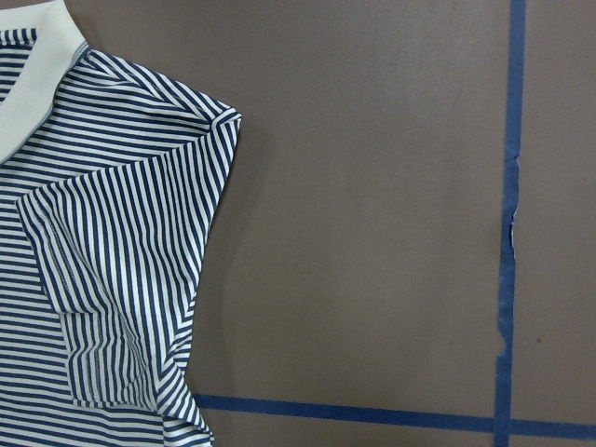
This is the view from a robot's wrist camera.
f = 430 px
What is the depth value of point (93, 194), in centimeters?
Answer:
Around 31.0 cm.
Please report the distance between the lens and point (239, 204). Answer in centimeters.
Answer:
Around 30.4 cm.
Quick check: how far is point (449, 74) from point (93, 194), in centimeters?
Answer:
Around 26.2 cm.
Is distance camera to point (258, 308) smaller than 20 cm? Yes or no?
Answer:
No.
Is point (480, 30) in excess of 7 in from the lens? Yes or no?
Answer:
Yes.
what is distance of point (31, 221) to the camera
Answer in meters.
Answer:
Around 0.313 m.
